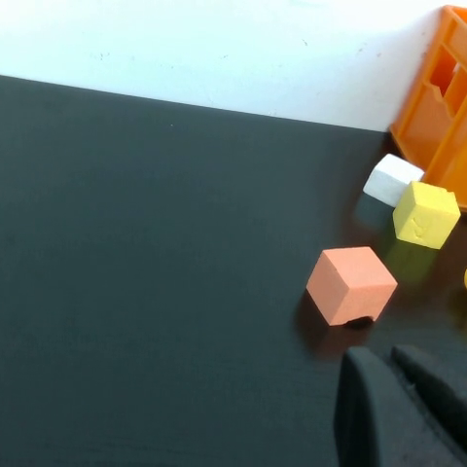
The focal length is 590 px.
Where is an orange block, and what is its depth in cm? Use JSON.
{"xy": [350, 286], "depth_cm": 38.5}
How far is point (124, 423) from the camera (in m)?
0.321
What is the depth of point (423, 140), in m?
0.588
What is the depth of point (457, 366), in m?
0.400
